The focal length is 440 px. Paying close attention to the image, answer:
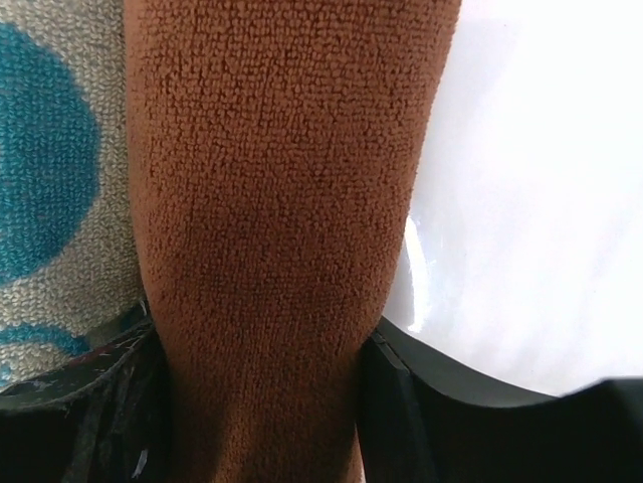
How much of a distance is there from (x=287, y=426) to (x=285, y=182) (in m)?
0.056

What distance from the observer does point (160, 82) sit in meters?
0.073

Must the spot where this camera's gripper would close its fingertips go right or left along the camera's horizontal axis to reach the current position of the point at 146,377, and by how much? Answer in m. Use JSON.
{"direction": "left", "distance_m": 0.021}

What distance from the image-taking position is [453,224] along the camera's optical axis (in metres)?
0.143

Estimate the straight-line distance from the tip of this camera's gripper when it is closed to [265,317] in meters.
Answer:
0.060

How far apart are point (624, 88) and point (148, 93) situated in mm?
130

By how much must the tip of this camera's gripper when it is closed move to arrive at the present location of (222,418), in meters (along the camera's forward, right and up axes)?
(-0.051, -0.004, -0.019)

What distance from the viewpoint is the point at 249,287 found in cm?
8.6

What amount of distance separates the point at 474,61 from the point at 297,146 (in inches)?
2.98

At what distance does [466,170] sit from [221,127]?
87 millimetres

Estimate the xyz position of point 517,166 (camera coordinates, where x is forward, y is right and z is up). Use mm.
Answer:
(137, 59, 23)

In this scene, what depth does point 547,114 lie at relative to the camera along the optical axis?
13.2 centimetres

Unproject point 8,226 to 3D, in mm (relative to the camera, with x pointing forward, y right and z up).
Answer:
(81, -63, 3)

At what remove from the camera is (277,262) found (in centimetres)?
8.5

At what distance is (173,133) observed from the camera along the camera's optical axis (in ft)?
0.248

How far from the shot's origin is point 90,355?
8.8cm

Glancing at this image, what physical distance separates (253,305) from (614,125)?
119mm

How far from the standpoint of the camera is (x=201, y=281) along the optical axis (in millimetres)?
86

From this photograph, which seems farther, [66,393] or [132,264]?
[132,264]

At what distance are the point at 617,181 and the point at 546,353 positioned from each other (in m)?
0.062

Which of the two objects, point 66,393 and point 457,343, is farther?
point 457,343

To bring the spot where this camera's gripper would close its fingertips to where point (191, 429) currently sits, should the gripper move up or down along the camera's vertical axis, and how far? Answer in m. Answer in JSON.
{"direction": "down", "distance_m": 0.023}

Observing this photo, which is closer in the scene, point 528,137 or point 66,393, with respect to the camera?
point 66,393

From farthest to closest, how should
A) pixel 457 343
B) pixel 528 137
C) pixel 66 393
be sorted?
pixel 457 343 → pixel 528 137 → pixel 66 393

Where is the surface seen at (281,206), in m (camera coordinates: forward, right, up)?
(0.081, -0.008, 0.006)

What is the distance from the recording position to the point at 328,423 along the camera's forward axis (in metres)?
0.103

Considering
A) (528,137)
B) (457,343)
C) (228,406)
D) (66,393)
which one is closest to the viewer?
(66,393)
